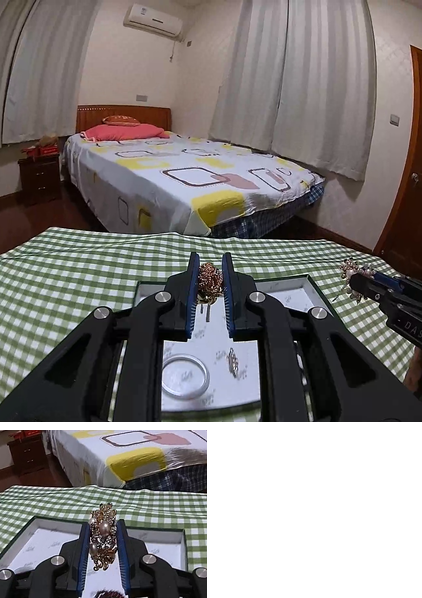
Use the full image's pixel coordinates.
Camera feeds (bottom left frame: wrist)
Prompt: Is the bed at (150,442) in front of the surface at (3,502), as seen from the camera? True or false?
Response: False.

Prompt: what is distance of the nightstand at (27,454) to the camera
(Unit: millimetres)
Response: 1966 millimetres.

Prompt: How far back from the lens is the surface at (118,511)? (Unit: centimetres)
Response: 40.2 centimetres.

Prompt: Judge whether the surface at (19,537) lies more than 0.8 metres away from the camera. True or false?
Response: False.

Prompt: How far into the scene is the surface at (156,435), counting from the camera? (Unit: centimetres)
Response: 72.4 centimetres.

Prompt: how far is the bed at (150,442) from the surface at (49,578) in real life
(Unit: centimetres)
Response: 67.2 centimetres.

